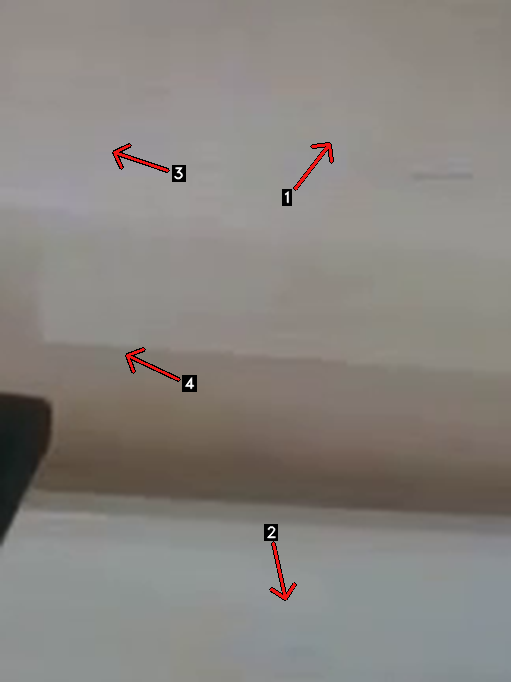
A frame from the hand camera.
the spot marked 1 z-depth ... 36.8 cm
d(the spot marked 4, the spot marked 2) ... 9.6 cm
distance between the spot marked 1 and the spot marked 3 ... 7.8 cm
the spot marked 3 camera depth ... 35.1 cm
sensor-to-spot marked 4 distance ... 38.0 cm
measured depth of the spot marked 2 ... 37.9 cm
